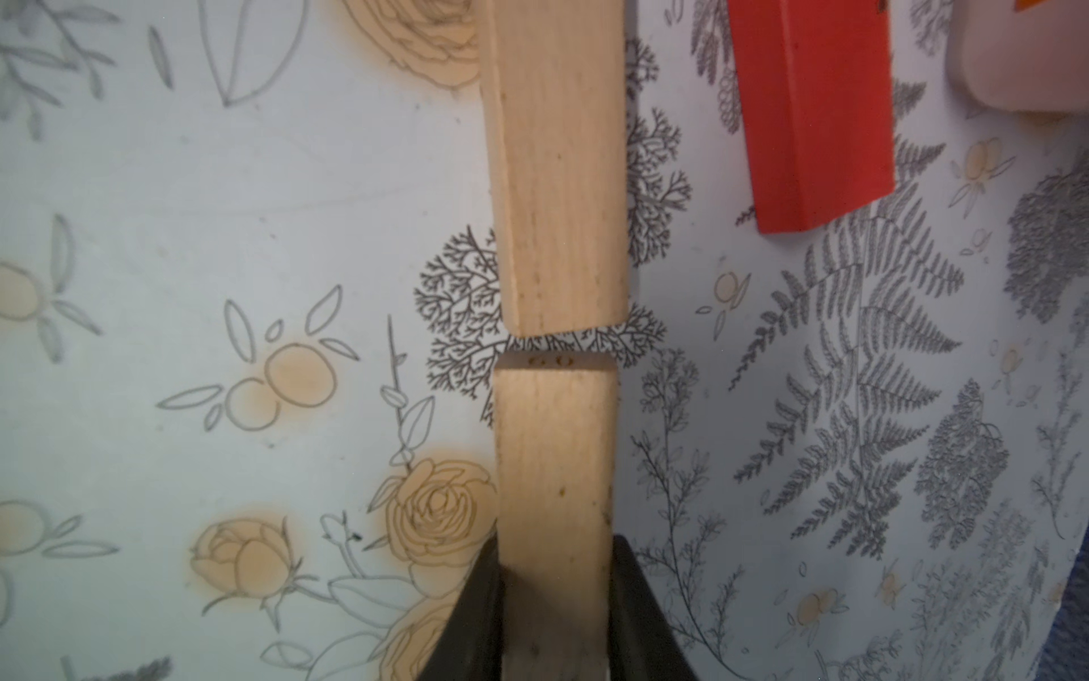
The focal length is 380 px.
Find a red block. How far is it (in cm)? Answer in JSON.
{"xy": [813, 112], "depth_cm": 8.8}
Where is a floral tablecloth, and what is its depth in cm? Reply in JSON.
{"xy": [235, 235], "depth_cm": 7.2}
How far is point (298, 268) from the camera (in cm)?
7.6
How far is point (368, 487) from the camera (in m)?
0.088
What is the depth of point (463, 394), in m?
0.091
